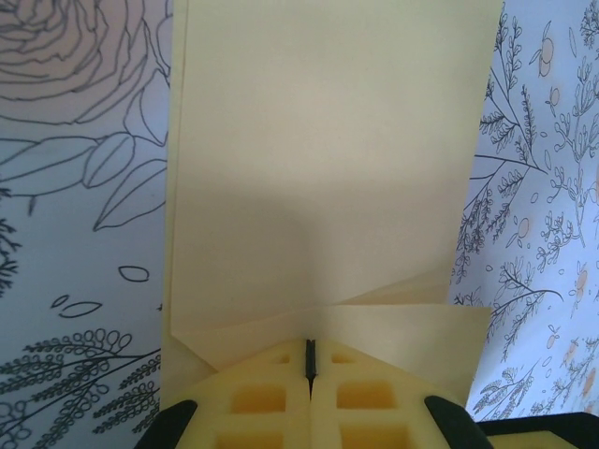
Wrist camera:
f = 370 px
What's the camera's distance to the sheet near (328, 168)? Give it in millimeters.
=> ~87 mm
What's the camera's distance to pixel (211, 389)? Give it in millimeters.
=> ~67 mm
What's the camera's distance to pixel (374, 249)? Give it in millimeters.
=> ~102 mm
What's the camera's distance to pixel (473, 296)? Give it in millimeters.
=> ~140 mm
What's the camera's distance to pixel (562, 32)? Give it in millimeters.
=> ~141 mm
What's the camera's distance to pixel (351, 274)? Give it in millimeters.
=> ~99 mm
